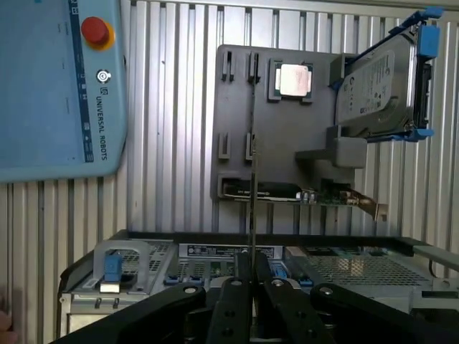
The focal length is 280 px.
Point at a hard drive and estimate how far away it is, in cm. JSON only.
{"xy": [381, 102], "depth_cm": 29.8}
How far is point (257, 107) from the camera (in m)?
0.395
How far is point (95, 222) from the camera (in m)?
0.388
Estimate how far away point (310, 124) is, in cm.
40.1
